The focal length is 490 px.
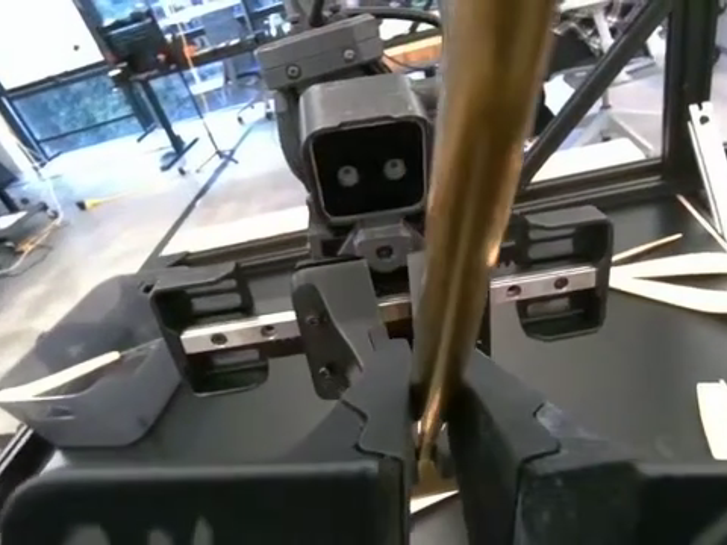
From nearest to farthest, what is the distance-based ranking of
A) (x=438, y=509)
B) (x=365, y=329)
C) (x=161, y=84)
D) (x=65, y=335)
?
(x=365, y=329)
(x=438, y=509)
(x=65, y=335)
(x=161, y=84)

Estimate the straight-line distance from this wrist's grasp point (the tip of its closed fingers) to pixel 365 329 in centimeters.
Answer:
5.8

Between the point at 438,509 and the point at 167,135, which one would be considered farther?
the point at 167,135

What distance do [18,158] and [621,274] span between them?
485.3 cm

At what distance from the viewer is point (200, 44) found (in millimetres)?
3721

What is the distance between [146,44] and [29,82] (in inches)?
46.33

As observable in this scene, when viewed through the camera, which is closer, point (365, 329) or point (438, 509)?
point (365, 329)

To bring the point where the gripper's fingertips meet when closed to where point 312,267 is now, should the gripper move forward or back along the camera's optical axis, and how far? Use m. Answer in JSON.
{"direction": "forward", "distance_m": 0.073}

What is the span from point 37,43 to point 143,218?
178.9 centimetres

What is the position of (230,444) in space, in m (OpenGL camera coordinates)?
(-0.119, -0.156, -0.446)

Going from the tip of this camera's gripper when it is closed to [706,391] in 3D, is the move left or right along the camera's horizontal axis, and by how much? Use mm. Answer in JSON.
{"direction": "right", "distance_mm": 232}

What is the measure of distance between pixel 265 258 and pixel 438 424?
0.622 meters

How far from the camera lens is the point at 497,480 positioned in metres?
0.064

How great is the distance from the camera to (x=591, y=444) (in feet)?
0.197

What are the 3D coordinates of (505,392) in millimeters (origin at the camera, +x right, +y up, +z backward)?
(22, -19, -76)

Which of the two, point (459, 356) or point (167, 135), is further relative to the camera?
point (167, 135)

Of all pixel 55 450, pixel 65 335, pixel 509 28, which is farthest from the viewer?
pixel 65 335

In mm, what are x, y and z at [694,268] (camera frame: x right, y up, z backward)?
(310, 4, -443)

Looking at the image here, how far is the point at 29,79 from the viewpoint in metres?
4.046

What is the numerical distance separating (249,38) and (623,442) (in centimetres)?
398.7

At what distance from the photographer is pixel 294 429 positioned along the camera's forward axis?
17.27 inches

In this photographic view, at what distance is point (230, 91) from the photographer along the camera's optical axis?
13.696 feet

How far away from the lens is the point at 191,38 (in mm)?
3691

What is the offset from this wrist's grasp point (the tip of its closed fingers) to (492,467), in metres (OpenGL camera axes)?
(0.003, -0.006, 0.044)

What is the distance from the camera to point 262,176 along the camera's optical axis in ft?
11.255

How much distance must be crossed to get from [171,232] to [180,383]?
278.9cm

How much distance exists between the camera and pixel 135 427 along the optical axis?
48.1cm
